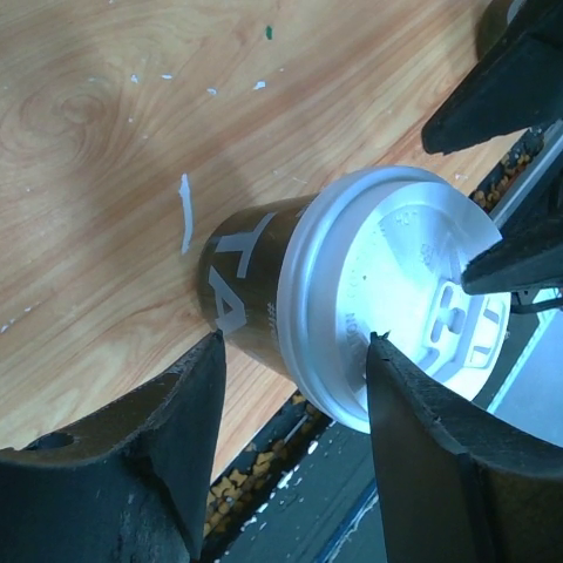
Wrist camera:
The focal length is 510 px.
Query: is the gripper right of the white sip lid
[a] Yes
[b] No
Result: b
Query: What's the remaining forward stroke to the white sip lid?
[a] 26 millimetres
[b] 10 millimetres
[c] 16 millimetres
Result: a
